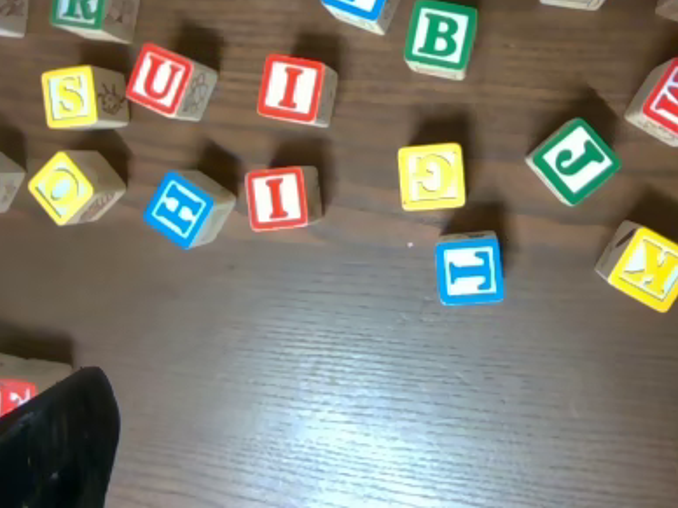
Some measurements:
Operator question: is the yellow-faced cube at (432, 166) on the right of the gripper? yes
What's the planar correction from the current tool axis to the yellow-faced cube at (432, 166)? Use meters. Shift 0.021 m right and 0.030 m down.
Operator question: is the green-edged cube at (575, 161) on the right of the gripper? yes
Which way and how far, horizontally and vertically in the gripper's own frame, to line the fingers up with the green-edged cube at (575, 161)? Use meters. You'd move 0.086 m right and 0.024 m down.
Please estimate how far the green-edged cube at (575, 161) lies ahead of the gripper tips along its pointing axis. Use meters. Around 0.170 m forward.
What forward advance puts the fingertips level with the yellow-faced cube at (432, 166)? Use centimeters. About 17.8 cm, forward only.
